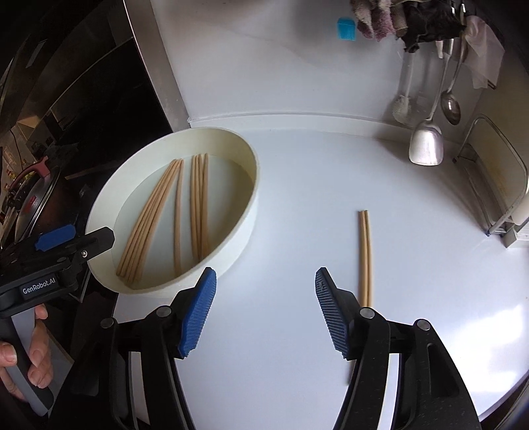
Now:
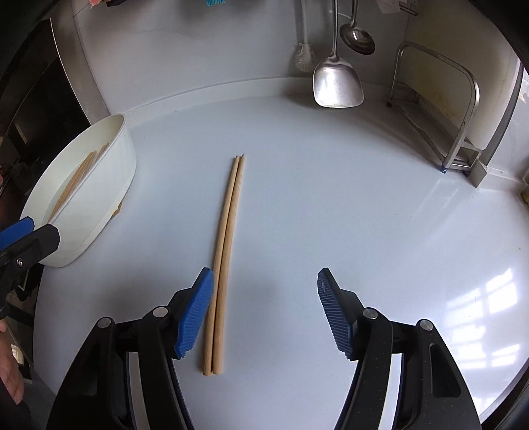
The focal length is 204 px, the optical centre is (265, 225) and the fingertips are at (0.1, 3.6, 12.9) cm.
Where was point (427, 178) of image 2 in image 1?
[474, 237]
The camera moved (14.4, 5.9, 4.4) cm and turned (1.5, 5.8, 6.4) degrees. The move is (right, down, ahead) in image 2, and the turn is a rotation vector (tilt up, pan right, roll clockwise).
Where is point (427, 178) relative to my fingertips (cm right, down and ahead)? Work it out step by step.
In image 1: (474, 237)
Lens distortion: too large to triangulate
Estimated depth ≈ 20.7 cm
Right of the camera ≈ 22.1 cm
Down from the camera ≈ -6.4 cm
Offset = (right, down, depth) − fingertips = (22.1, -6.4, 20.7) − (0.1, 3.6, 12.9) = (22.0, -10.0, 7.8) cm
Would closing now pinch that exact spot? no
